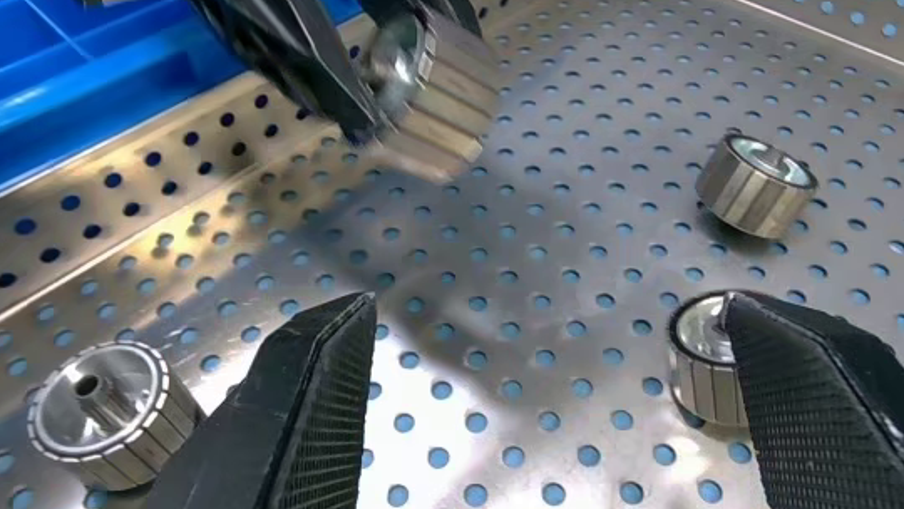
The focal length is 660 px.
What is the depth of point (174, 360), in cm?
20.9
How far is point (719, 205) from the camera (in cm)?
22.3
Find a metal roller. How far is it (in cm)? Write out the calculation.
Location: (752, 185)
Endpoints: (710, 157), (796, 215)
Apparent span = √((796 - 710)² + (215 - 157)²) = 104 px
Real span ≈ 3.4 cm
Depth = focal length · real span / apparent span = 660 · 3.4 / 104 = 21.6 cm
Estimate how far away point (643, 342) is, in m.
0.210
